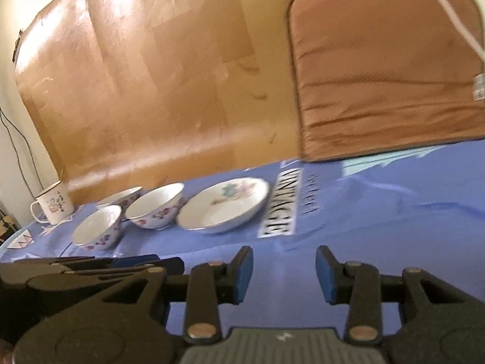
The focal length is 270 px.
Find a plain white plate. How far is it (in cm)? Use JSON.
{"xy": [227, 204], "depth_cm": 35.4}
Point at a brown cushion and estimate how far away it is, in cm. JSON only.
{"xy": [386, 73], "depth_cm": 41.3}
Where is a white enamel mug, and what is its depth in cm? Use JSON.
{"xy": [54, 201], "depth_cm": 49.0}
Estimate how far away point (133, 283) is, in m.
0.077
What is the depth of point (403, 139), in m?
0.382
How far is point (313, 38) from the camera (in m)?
0.404
